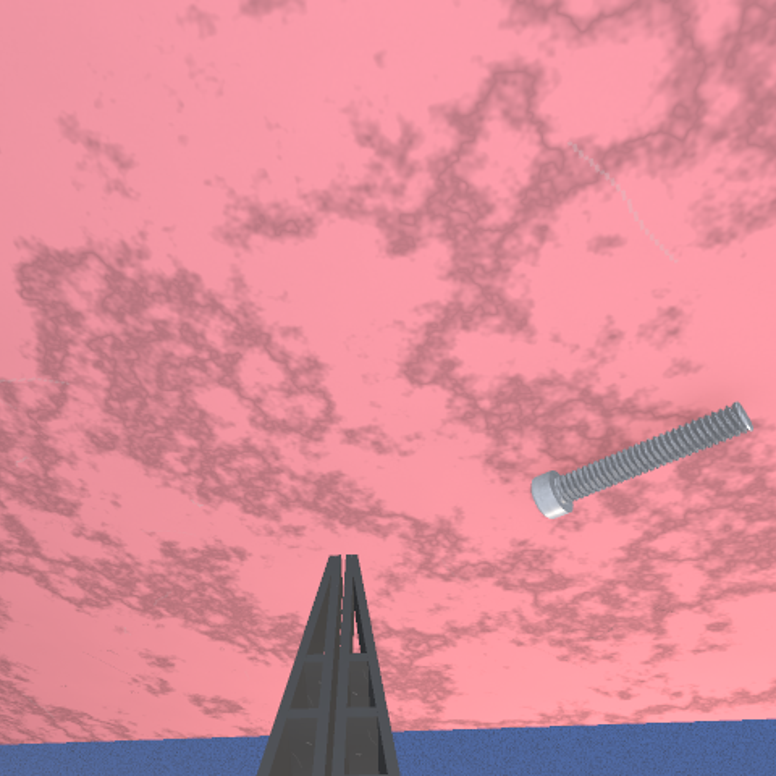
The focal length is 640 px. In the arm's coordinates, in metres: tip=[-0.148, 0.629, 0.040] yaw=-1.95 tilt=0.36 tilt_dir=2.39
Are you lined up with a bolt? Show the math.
Bolt: pixel (636, 459)
Going straight down, the gripper lands at: (374, 406)
Error right in the picture ≈ 0.068 m
Error up in the picture ≈ -0.004 m
Picture right, in the arm's axes = (cos(yaw), sin(yaw)) = (cos(-1.95), sin(-1.95)) = (-0.370, -0.929)
Picture up, in the arm's axes = (-sin(yaw), cos(yaw)) = (0.929, -0.370)
Move = error right * picture right + error up * picture up = 0.068 * (-0.370, -0.929) + (-0.004) * (0.929, -0.370) = (-0.029, -0.062) m
Target = tip + move = (-0.148, 0.629) + (-0.029, -0.062) = (-0.177, 0.567) m
Length of the move = sqrt((-0.029)^2 + (-0.062)^2) = 0.068 m
Lined up (within 0.02 m)? 0.068 >= 0.02, so no
